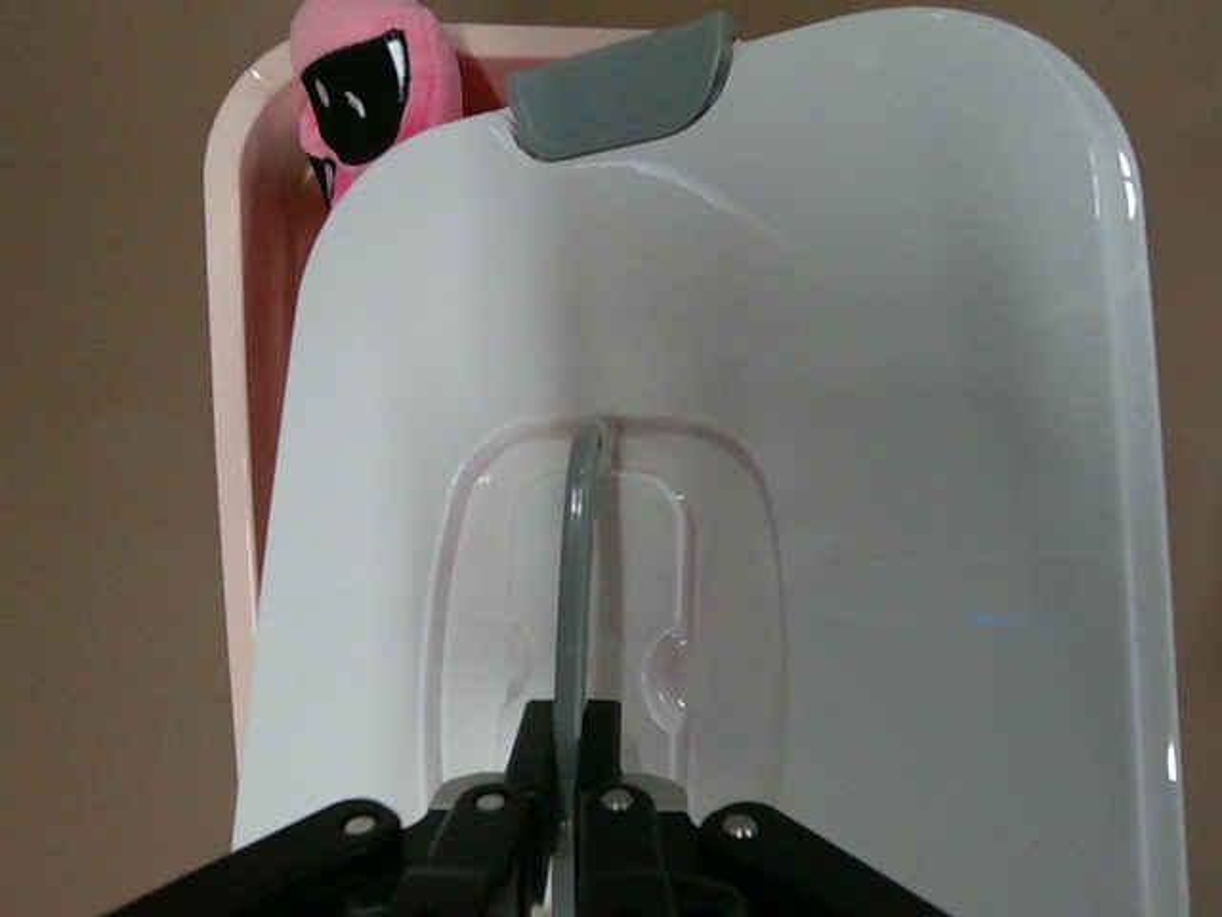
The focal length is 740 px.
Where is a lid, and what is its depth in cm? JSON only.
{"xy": [917, 383], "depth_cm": 18.6}
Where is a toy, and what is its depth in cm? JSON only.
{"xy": [373, 86], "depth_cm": 24.2}
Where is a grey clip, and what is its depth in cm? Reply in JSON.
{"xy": [621, 96], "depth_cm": 19.5}
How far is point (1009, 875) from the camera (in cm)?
16.8
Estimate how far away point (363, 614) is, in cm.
20.2
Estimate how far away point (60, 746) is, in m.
0.332
